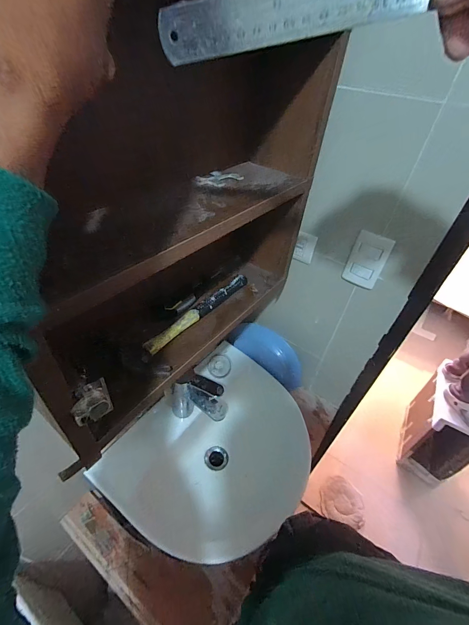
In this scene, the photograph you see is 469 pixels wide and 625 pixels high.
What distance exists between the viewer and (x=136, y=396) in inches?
15.68

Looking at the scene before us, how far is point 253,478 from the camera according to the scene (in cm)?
72.0

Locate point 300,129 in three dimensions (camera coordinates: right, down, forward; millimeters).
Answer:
(104, -288, 465)

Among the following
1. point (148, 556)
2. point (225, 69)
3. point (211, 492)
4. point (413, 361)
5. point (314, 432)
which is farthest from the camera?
point (413, 361)

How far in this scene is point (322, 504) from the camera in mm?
1225

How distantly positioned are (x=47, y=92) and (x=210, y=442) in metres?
0.796

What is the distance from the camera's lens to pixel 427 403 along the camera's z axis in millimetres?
1416

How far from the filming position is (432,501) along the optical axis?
1242mm

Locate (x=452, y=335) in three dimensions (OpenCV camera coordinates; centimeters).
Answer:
(150.1, 16.1, 202.5)

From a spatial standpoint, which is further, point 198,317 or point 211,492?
point 211,492

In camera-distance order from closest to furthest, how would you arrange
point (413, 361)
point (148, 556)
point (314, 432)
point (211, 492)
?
point (148, 556)
point (211, 492)
point (314, 432)
point (413, 361)

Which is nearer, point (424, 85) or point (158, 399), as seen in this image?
point (424, 85)

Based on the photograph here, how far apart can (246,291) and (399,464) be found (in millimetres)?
1291

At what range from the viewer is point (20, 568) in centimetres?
53.9

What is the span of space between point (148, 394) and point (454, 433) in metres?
1.314

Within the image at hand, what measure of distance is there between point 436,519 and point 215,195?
60.26 inches

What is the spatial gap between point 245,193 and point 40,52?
1.179ft

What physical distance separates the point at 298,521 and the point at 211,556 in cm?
16.0

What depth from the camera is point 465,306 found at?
1798mm

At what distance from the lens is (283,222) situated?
57.3 cm

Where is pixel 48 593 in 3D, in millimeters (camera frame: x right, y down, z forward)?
(-418, 632, 662)

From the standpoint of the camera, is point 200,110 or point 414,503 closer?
point 200,110

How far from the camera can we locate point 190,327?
495mm
